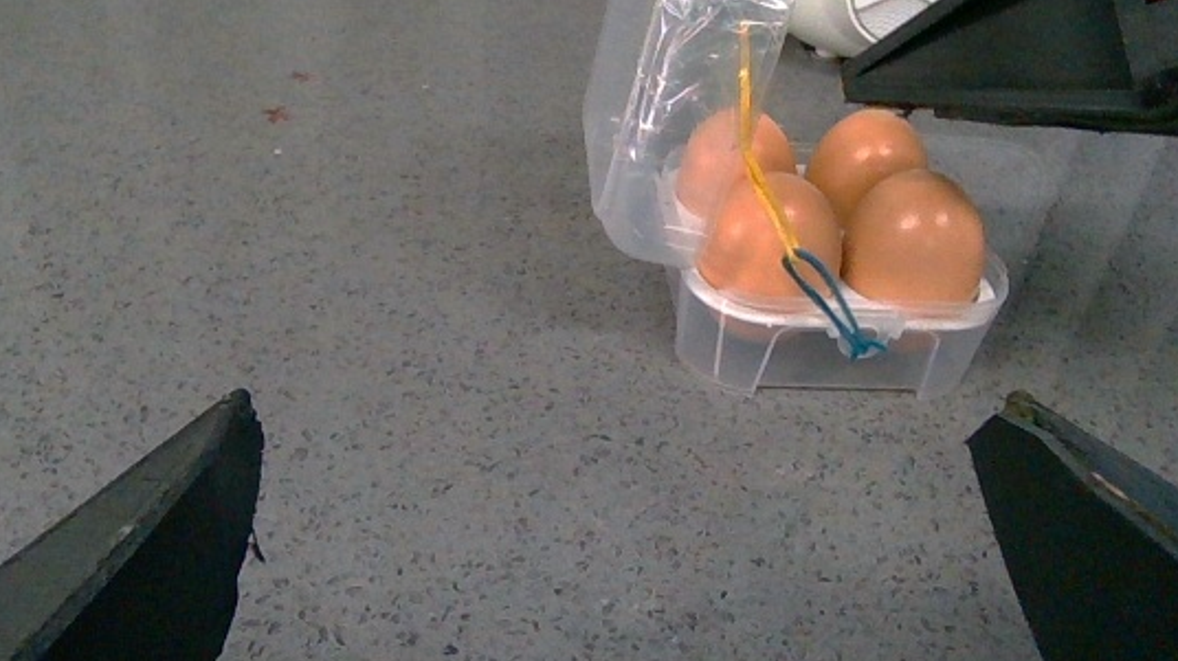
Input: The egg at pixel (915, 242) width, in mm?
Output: 39 mm.
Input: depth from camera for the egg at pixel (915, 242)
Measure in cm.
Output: 25.0 cm.
